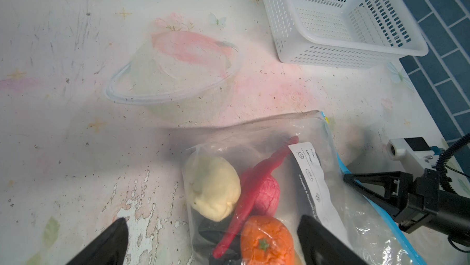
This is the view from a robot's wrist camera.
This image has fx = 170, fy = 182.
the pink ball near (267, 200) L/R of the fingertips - Right.
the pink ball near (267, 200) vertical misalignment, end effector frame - Down: 0.107 m.
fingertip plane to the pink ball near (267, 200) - 0.107 m.
